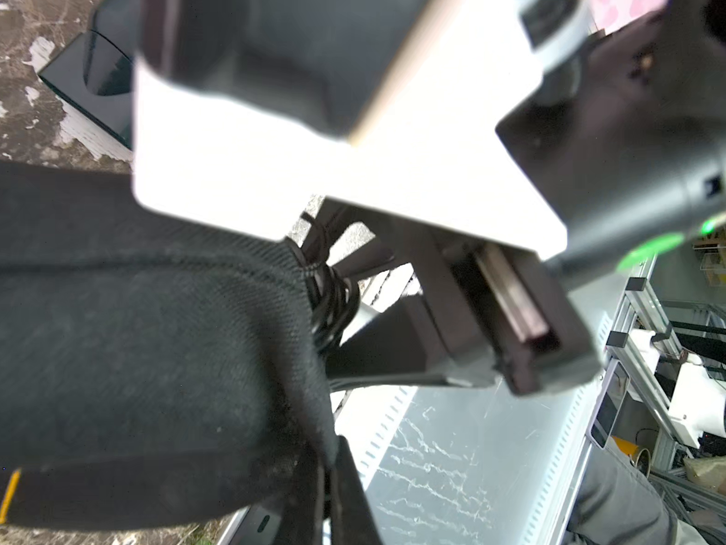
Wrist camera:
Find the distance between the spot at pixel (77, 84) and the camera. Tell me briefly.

Estimated at 7.0in.

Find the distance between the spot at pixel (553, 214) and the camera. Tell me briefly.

Estimated at 3.2in.

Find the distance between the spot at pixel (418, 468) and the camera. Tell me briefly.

Estimated at 15.7in.

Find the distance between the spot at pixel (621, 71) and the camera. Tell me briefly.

Estimated at 3.4in.

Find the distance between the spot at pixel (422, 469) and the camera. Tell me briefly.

Estimated at 15.9in.

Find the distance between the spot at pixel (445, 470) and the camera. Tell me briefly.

Estimated at 16.8in.

